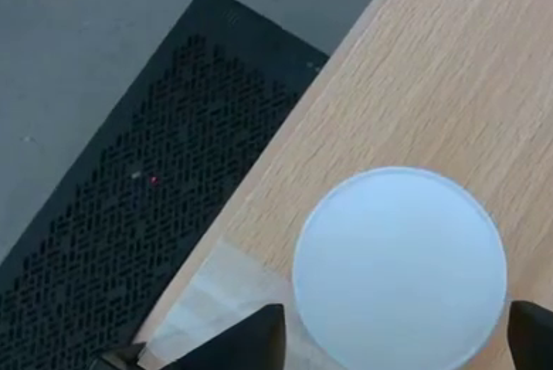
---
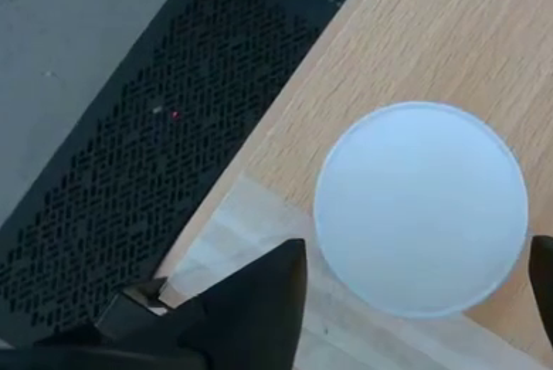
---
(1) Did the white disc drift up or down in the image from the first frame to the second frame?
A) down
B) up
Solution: B
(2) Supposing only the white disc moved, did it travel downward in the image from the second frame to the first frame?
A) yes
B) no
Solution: A
